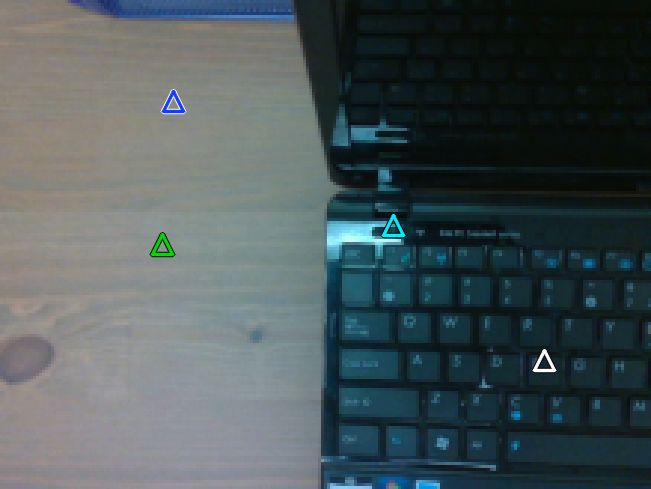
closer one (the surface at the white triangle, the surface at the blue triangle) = the surface at the white triangle
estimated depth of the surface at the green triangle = 38 centimeters
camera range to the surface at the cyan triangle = 34 centimeters
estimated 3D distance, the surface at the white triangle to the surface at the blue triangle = 21 centimeters
